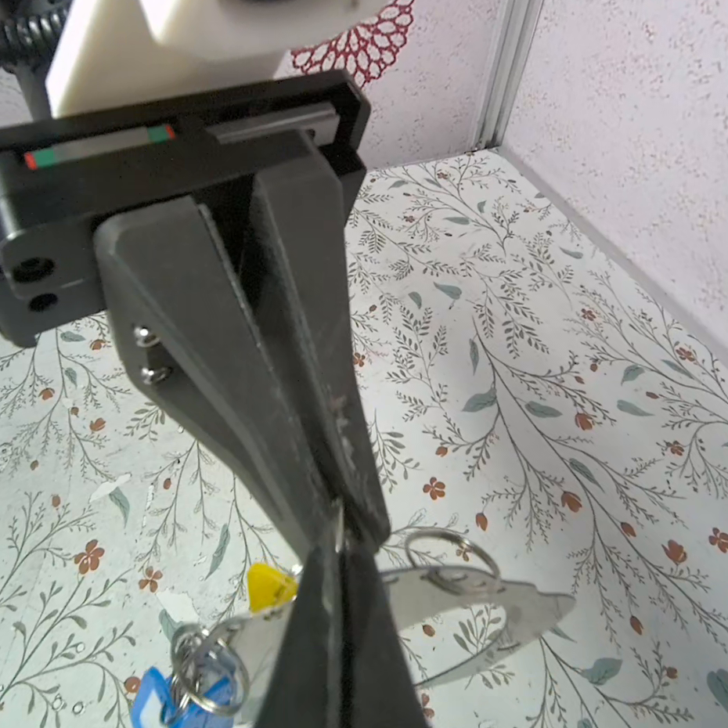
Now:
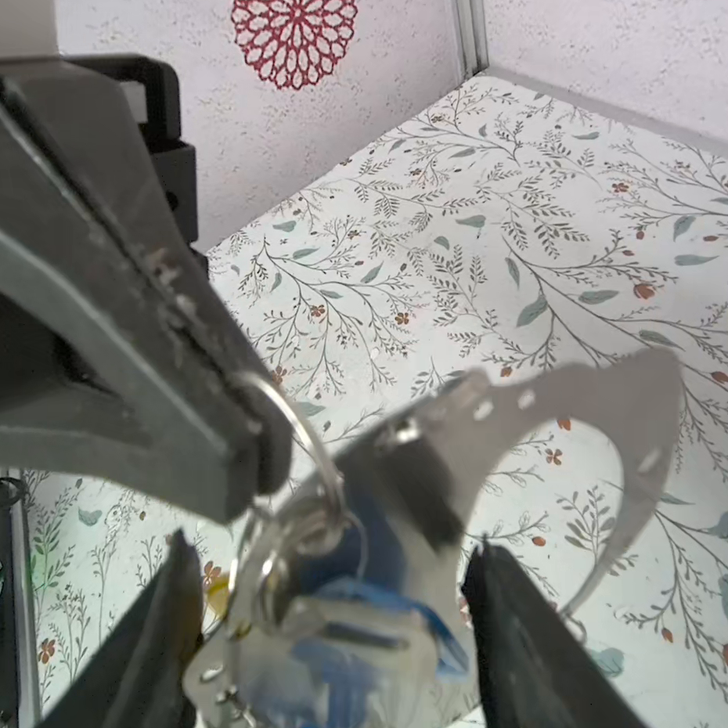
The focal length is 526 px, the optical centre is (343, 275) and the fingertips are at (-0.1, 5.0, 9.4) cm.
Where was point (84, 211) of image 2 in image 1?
[272, 365]
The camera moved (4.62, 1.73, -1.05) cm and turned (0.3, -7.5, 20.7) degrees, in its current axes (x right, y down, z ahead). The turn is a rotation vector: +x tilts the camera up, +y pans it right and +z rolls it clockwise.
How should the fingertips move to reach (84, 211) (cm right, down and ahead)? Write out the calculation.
In image 1: (272, 365)
Lens distortion: small
With the camera's turn undone = (272, 365) rotated by (-0.3, 7.5, -20.7) degrees = (376, 374)
Parallax in x = 376 - 84 = 292 px
Pixels from centre = 376 - 343 = 33 px
Depth = (focal length · move right - pixels from centre · move ahead) / parallax = (526 · 4.62 - 33 · (-1.05)) / 292 = (2430.12 - (-34.65)) / 292 = 2464.77 / 292 = 8.4 cm
Right of the camera = (x - centre x) · depth / focal length = (84 - 343) · 8.4 / 526 = -4.1 cm
Down from the camera = (y - centre y) · depth / focal length = (211 - 275) · 8.4 / 526 = -1.0 cm
From the fingertips = (right, down, depth) - fingertips = (-4.1, -1.0, 8.4) - (-0.1, 5.0, 9.4) = (-4.0, -6.0, -1.0) cm
Would the fingertips close on that exact spot? no
